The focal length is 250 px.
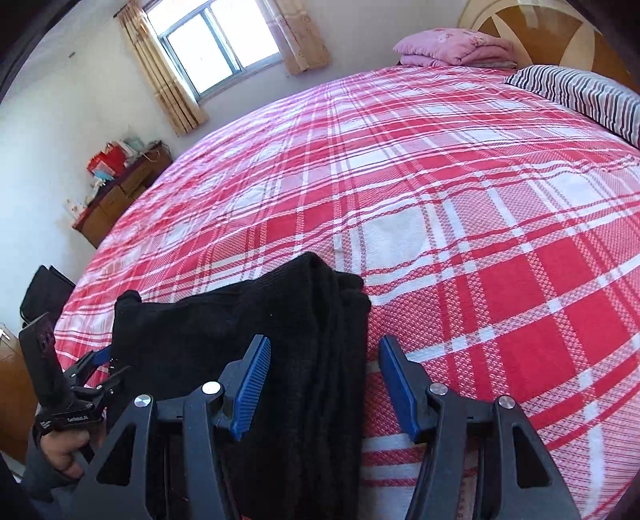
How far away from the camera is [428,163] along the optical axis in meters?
0.21

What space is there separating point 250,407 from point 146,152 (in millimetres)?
2756

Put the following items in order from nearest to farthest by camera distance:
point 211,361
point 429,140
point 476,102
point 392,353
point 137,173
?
point 392,353, point 211,361, point 429,140, point 476,102, point 137,173

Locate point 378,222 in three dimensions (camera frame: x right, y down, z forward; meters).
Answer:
(0.041, -0.038, 0.171)

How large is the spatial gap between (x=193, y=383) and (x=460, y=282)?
0.17m

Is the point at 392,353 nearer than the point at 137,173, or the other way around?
the point at 392,353

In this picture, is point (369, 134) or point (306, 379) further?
point (369, 134)

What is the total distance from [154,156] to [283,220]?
8.624ft

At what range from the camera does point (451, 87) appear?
0.41 m

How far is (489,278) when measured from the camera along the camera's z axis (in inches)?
4.18

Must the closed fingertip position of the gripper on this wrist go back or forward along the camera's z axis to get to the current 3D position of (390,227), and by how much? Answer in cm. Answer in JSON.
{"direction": "forward", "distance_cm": 3.4}

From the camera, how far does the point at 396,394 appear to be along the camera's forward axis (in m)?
0.08

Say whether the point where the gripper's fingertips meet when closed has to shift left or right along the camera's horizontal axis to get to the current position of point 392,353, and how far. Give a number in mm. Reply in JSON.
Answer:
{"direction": "right", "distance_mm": 28}

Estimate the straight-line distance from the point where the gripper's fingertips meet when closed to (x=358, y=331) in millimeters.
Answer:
23

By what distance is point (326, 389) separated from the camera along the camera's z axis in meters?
0.10

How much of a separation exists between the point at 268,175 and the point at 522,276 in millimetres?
350

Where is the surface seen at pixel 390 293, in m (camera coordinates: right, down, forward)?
(0.038, 0.010, 0.133)

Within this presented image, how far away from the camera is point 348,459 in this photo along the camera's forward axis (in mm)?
82

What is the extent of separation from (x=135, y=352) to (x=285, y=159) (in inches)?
13.80

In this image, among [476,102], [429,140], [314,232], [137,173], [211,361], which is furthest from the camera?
[137,173]

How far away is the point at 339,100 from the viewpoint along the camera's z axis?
0.58 m

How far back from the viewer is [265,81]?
1.67 meters

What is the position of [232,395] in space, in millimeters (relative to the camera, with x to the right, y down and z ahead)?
(-30, 40, 72)

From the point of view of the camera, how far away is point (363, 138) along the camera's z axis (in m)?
0.32

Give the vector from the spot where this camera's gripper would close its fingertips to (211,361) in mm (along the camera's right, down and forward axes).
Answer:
(-71, 18, 8)

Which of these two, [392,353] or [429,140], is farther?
[429,140]

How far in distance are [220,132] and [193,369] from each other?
1340 millimetres
